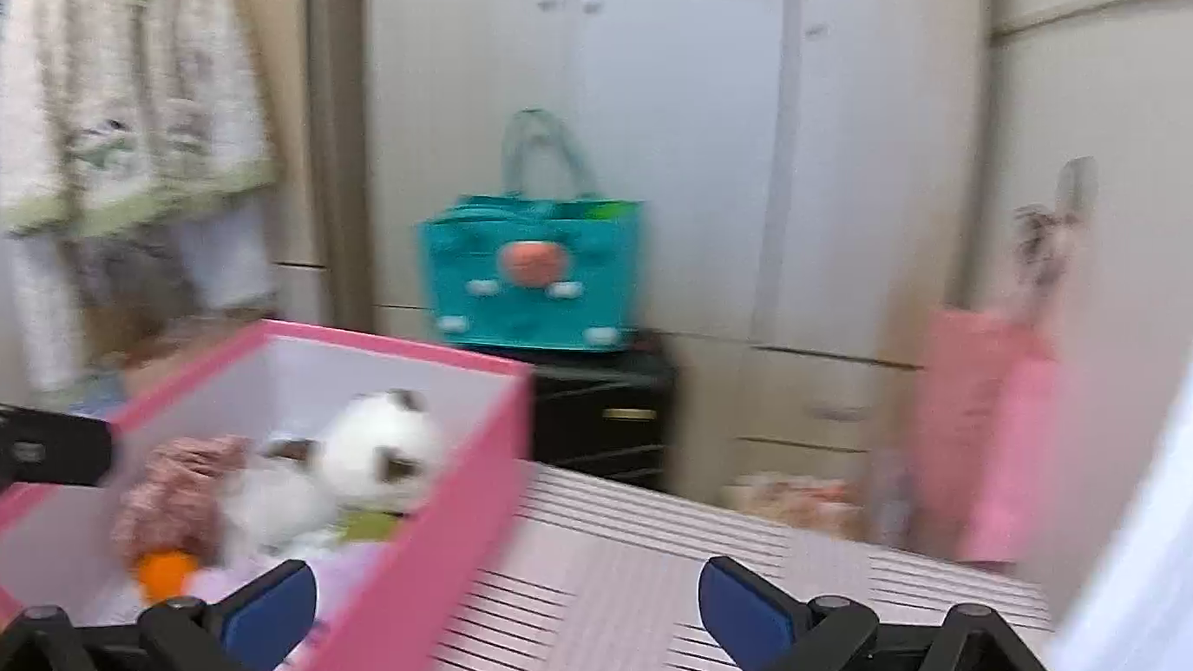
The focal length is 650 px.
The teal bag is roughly 30.9 centimeters across.
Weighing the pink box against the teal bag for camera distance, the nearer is the pink box.
